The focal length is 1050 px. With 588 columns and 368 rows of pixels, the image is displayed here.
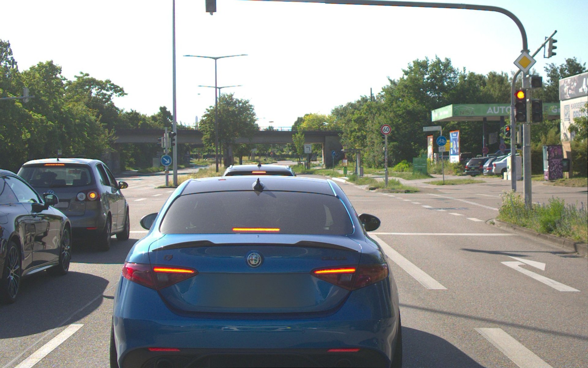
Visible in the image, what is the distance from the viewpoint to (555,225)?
69.8 ft

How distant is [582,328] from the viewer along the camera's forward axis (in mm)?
9957

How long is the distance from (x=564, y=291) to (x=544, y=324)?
2.92 meters

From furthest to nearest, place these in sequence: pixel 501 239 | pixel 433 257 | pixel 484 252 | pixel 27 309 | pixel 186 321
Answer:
pixel 501 239, pixel 484 252, pixel 433 257, pixel 27 309, pixel 186 321

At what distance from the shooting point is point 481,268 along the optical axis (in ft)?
51.2

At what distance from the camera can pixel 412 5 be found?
85.9ft

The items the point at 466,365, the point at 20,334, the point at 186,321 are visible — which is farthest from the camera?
the point at 20,334

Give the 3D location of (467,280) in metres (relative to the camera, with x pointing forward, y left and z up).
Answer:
(13.86, -2.31, -1.32)

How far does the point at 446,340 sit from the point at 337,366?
329cm

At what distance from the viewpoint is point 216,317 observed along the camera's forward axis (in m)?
6.12

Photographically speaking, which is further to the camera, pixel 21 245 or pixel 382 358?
pixel 21 245

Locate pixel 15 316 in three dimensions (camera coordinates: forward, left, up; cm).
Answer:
(1033, 273, -133)

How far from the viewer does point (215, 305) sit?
242 inches

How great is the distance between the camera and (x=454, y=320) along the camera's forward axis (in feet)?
33.7

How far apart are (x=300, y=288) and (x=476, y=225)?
19804 mm

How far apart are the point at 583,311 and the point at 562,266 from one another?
5090mm

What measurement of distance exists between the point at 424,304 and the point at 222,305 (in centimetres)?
565

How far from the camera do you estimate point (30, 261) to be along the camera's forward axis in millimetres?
11535

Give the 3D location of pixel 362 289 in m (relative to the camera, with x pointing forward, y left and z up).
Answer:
(6.21, -0.42, -0.64)

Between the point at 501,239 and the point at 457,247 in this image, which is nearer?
the point at 457,247

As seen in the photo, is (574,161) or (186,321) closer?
(186,321)

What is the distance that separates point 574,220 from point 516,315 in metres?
11.6

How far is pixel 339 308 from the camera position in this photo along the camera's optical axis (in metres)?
6.18
